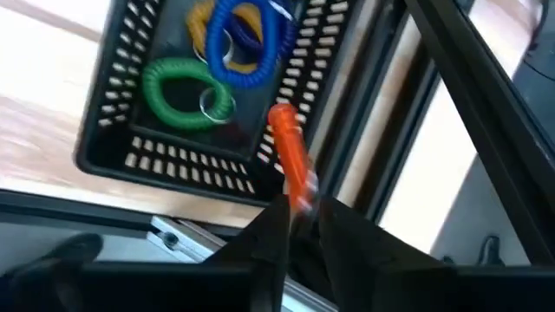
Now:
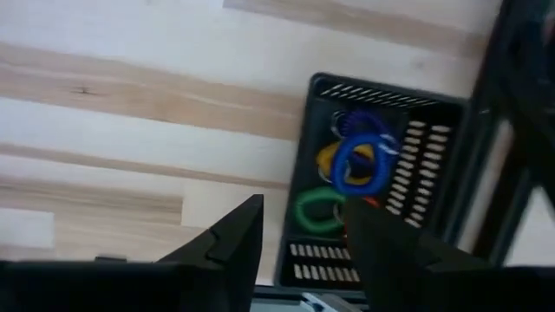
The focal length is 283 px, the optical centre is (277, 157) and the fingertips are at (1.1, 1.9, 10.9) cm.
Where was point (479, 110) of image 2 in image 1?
[384, 5]
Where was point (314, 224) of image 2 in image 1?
[174, 114]
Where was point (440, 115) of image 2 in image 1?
out of view
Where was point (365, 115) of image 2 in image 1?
out of view
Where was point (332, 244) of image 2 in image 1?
[197, 150]
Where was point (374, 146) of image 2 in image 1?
[261, 6]
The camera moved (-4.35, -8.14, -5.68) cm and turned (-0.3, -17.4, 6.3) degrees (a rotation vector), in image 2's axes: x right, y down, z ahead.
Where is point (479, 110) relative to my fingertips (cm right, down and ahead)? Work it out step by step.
Match in image 1: (384, 5)
Lens distortion: small
Corrected for the turn = (384, 5) rotated by (0.3, 17.4, -6.3) degrees = (477, -42)
Parallax in y = -42 - 110 = -152 px
Pixels from centre = -42 - 157 = -199 px
Depth = (focal length * move down - pixels from centre * move ahead) / parallax = (283 * (-8.14) - (-199) * (-5.68)) / (-152) = (-2303.62 - 1130.32) / (-152) = -3433.94 / (-152) = 22.6 cm
Right of the camera: about 16.4 cm
Down from the camera: about -3.8 cm
From the fingertips = (right, down, depth) - fingertips = (16.4, -3.8, 22.6) - (1.1, 1.9, 10.9) = (15.3, -5.7, 11.7) cm
If I closed now, would that point be between the fingertips? no
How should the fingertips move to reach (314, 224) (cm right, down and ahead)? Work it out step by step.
Match in image 1: (174, 114)
Lens distortion: small
Corrected for the turn = (174, 114) rotated by (0.3, 17.4, -6.3) degrees = (260, 121)
Parallax in y = 121 - 224 = -103 px
Pixels from centre = 121 - 157 = -36 px
Depth = (focal length * move down - pixels from centre * move ahead) / parallax = (283 * (-8.14) - (-36) * (-5.68)) / (-103) = (-2303.62 - 204.48) / (-103) = -2508.1 / (-103) = 24.4 cm
Right of the camera = (x - centre x) * depth / focal length = (314 - 277) * 24.4 / 283 = 3.2 cm
Down from the camera = (y - centre y) * depth / focal length = (224 - 157) * 24.4 / 283 = 5.8 cm
From the fingertips = (right, down, depth) - fingertips = (3.2, 5.8, 24.4) - (1.1, 1.9, 10.9) = (2.1, 3.9, 13.5) cm
If I closed now, would that point be between the fingertips? no
